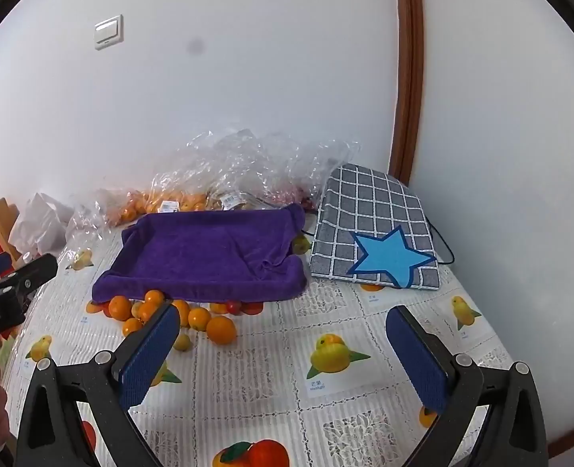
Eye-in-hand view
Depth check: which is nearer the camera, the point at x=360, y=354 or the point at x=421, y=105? the point at x=360, y=354
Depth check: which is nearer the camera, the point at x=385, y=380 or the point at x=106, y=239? the point at x=385, y=380
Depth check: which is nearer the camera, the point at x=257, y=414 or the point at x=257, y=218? the point at x=257, y=414
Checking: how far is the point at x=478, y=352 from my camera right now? 10.1 inches
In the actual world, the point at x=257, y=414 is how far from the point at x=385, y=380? 6.3 inches
